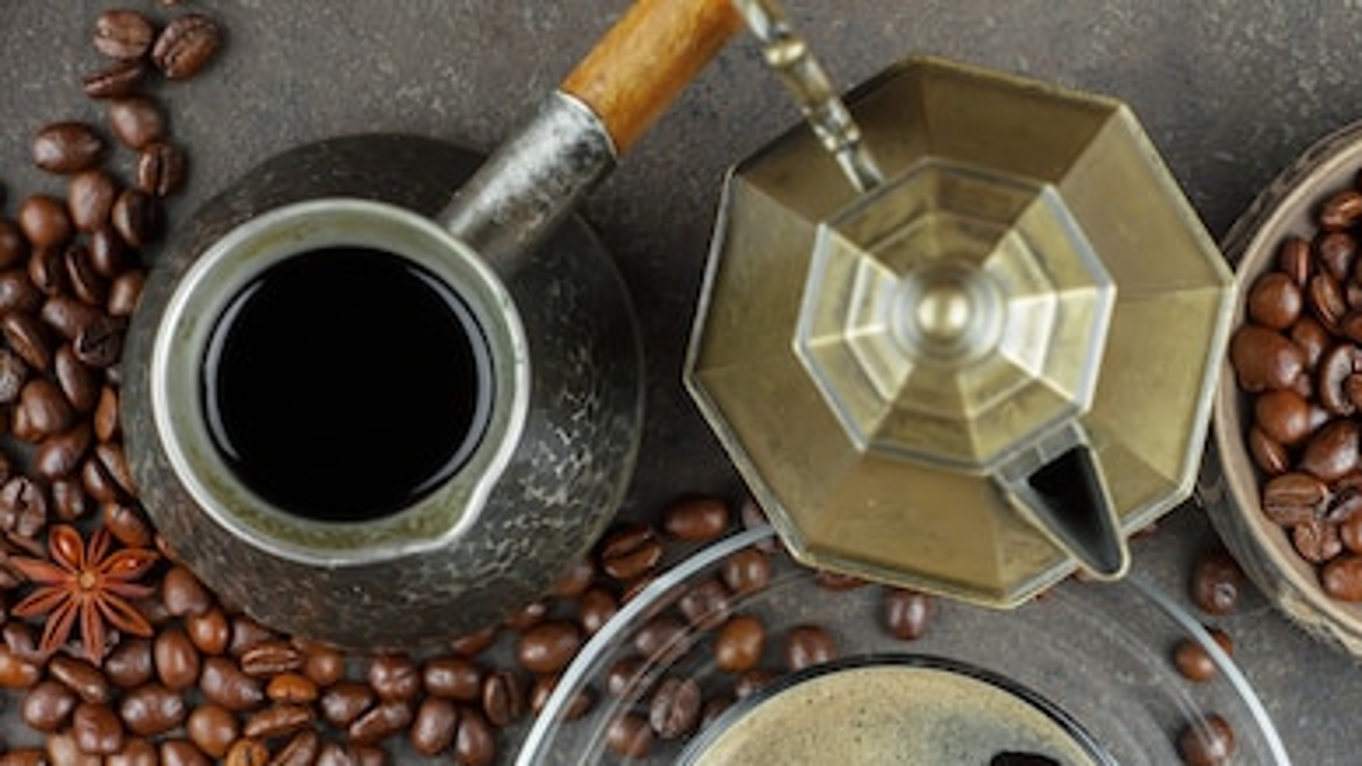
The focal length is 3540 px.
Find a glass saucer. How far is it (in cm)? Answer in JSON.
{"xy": [1048, 659], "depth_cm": 61.2}
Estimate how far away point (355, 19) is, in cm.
62.4
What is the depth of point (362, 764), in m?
0.62
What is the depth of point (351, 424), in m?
0.56
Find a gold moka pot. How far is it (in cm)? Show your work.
Location: (961, 334)
Edges: (800, 54), (1094, 571)
Span in pixels = √((1094 − 800)² + (571 − 54)²) = 595 px
Actual span ≈ 8.8 cm
Distance = focal length × actual span / span in pixels = 3540 × 8.8 / 595 = 52.4 cm
